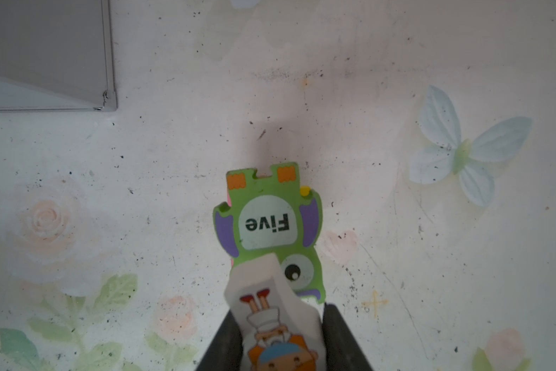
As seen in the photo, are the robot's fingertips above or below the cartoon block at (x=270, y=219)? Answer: below
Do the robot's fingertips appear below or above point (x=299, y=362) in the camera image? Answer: above
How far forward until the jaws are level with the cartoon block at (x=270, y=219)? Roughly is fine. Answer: 4 cm
